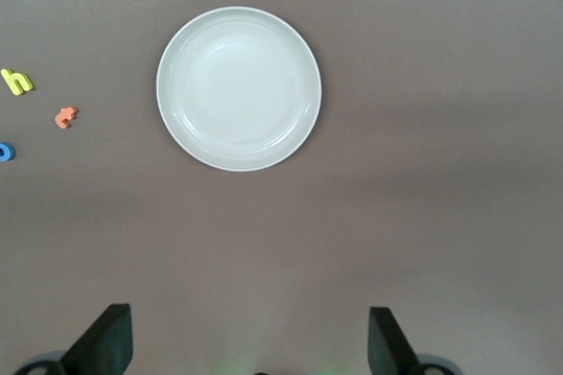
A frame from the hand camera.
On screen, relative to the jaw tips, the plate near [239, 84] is higher.
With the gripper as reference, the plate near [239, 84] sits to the left.
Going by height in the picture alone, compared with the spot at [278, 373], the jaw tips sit higher.
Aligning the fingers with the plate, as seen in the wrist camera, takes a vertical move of 12.5 cm up.
